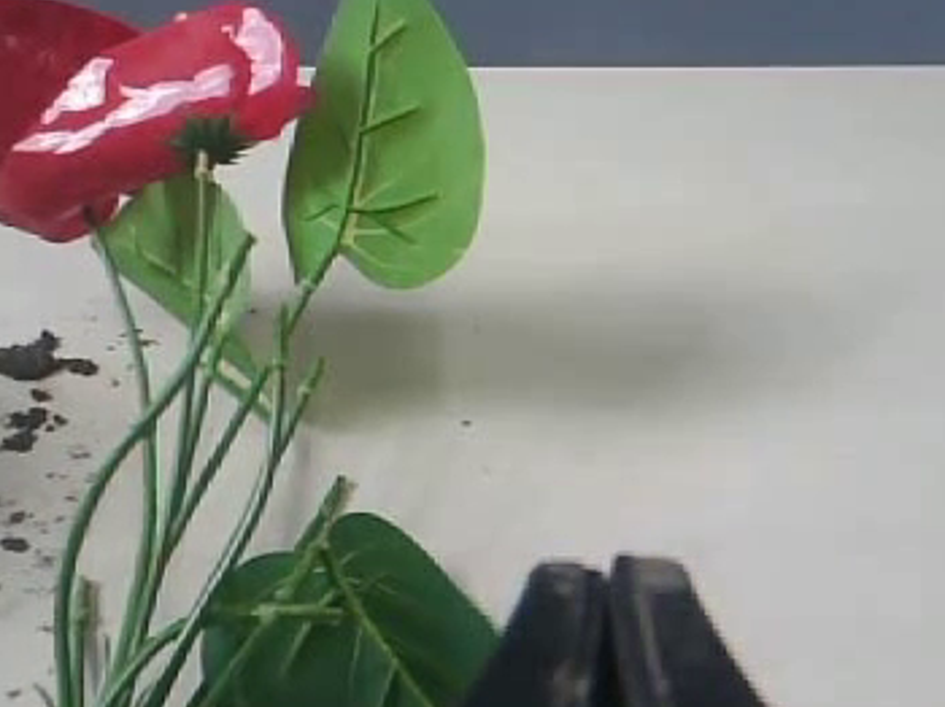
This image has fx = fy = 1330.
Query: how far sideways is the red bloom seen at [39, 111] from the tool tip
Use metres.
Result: 0.189 m to the left.
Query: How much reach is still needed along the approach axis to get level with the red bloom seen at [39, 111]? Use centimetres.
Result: About 34.5 cm.
